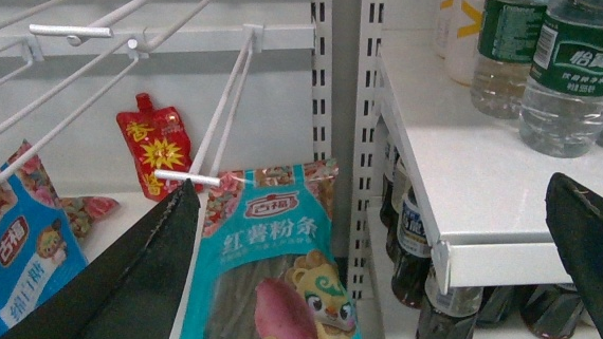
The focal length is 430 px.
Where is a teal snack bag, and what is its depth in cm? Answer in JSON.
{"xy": [274, 265], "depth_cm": 49.5}
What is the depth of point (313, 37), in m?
0.54
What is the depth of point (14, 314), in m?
0.36
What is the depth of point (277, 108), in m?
0.63
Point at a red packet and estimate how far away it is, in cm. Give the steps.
Location: (152, 149)
Endpoints: (131, 153), (187, 133)
Size in the image = √((187 - 131)² + (153 - 133)²) = 59 px
Real size ≈ 8.7 cm
Distance from the camera = focal length · real size / size in the image = 430 · 8.7 / 59 = 63.4 cm
